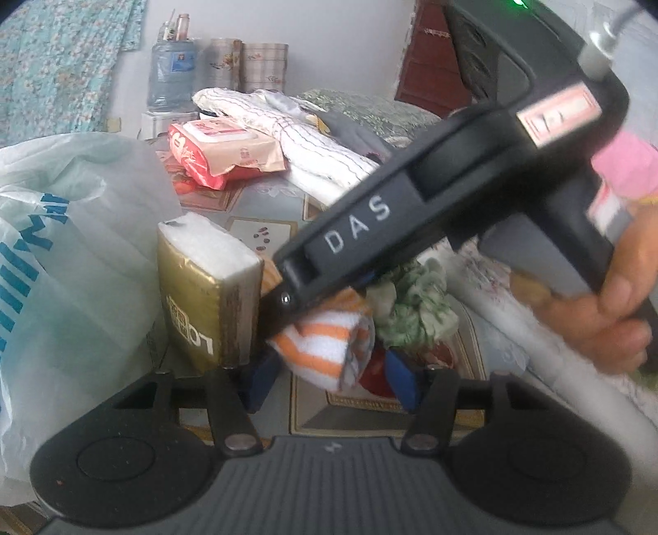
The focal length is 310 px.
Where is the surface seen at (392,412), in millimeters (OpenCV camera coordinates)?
(33, 69, 162)

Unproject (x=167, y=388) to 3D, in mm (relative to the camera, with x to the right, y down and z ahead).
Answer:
(-49, 31, 82)

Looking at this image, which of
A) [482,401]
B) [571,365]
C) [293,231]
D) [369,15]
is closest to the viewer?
[482,401]

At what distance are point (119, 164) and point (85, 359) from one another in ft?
0.36

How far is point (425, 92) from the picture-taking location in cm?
236.7

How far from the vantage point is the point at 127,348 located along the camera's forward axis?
0.11m

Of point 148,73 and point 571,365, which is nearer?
point 571,365

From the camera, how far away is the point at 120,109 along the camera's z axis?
123.8 centimetres

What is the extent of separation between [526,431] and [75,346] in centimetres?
14.6

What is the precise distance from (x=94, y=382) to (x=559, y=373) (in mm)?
288

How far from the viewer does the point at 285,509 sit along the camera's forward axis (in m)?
0.04

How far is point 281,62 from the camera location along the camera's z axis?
1531 mm

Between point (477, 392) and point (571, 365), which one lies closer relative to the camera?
point (477, 392)

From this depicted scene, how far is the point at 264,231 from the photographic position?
28.2 cm

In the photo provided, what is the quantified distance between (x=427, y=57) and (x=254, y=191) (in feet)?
9.22

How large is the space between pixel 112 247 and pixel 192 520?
12.2cm

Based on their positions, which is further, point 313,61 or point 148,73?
point 313,61

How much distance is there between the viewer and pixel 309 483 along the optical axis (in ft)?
0.17

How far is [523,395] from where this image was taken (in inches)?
3.10

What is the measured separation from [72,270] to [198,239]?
58 millimetres

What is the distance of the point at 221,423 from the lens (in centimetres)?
6.9

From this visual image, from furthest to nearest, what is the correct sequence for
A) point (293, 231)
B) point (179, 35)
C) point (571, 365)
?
point (179, 35)
point (293, 231)
point (571, 365)

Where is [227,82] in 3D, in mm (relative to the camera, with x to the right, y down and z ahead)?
(-595, -1151, 1452)
